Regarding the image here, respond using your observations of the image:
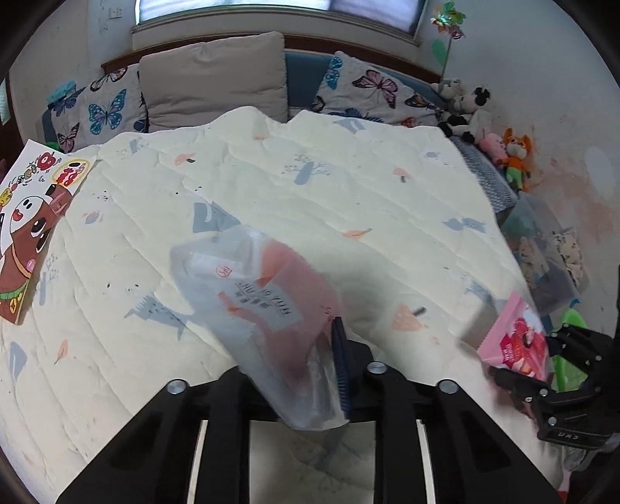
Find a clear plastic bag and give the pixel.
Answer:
(252, 295)

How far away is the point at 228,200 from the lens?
0.210 meters

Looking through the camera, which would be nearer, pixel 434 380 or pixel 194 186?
pixel 434 380

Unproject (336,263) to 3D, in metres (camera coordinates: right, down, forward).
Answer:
(0.022, 0.000, 0.191)

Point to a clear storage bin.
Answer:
(550,252)

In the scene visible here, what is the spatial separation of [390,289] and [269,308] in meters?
0.127

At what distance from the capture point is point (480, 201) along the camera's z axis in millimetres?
290

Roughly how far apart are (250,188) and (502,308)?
0.980ft

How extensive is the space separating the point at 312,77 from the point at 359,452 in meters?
1.106

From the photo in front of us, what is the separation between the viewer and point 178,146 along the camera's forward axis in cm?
25.0

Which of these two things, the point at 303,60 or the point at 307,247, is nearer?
the point at 307,247

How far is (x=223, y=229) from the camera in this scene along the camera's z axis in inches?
7.50

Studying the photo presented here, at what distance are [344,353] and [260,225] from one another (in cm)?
14.1

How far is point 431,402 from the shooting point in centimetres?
6.4

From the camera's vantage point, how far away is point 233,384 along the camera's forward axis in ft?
0.235

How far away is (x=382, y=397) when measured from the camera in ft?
0.215

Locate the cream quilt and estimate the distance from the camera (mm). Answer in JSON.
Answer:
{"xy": [349, 186], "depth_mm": 249}

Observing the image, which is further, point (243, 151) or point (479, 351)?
point (243, 151)

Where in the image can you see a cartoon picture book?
(27, 233)

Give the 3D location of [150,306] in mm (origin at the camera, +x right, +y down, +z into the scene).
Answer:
(-115, 31, 144)

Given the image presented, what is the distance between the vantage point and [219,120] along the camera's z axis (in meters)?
0.283
